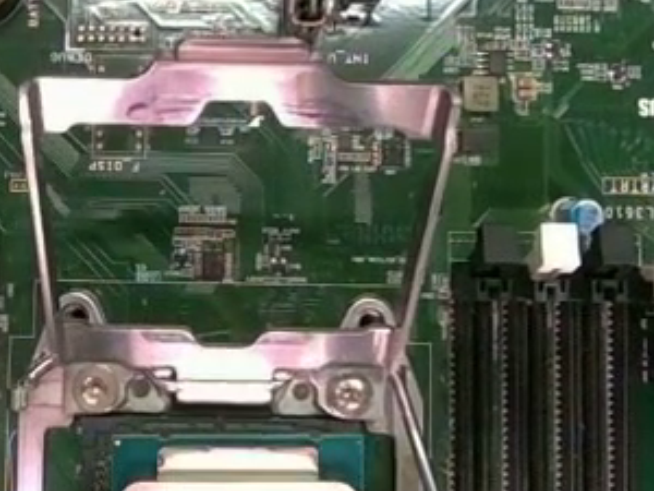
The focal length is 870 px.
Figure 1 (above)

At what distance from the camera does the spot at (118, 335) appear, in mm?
159 mm
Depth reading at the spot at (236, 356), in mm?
160 mm
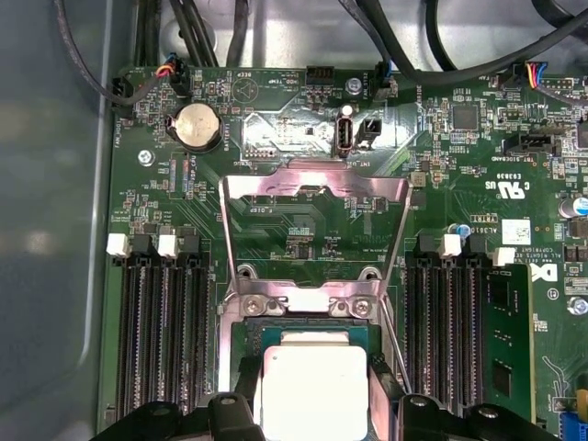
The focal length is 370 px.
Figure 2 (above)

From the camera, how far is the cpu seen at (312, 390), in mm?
142 mm
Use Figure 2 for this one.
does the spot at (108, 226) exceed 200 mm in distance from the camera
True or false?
false
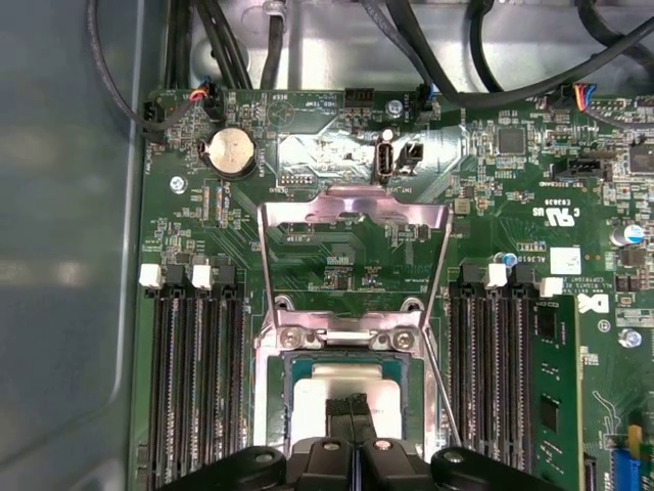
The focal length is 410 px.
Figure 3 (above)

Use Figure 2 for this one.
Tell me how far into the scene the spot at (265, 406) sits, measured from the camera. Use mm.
141 mm
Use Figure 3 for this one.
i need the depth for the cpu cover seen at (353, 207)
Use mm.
172 mm
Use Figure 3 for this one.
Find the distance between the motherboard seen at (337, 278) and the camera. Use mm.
174 mm
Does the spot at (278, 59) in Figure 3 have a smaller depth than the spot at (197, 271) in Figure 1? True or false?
false
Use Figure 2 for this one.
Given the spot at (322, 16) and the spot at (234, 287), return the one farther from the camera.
the spot at (322, 16)
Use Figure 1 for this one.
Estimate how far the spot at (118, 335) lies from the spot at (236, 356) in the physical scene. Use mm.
22 mm
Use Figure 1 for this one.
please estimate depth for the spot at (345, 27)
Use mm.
170 mm
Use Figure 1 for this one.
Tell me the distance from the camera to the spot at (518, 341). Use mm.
170 mm
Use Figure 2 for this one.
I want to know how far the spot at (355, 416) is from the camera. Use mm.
141 mm
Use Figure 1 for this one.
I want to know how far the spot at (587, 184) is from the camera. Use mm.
177 mm
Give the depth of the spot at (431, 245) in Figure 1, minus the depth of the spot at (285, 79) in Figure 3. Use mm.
-26 mm
